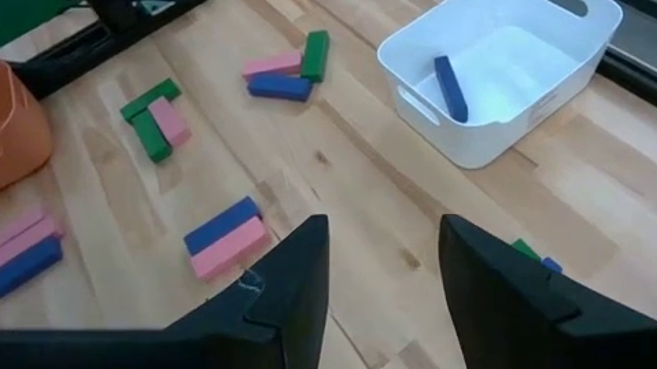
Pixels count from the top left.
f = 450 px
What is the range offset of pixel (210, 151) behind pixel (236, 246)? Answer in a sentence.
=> The additional distance from the camera to pixel (210, 151), beyond pixel (236, 246), is 87 millimeters.
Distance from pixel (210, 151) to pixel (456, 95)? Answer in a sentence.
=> The Euclidean distance from pixel (456, 95) to pixel (210, 151) measures 276 millimeters.
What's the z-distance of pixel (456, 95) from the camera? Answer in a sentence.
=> Pixel (456, 95) is at a depth of 435 millimeters.
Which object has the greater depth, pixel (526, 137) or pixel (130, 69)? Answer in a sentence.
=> Looking at pixel (526, 137) and pixel (130, 69), the one further back is pixel (130, 69).
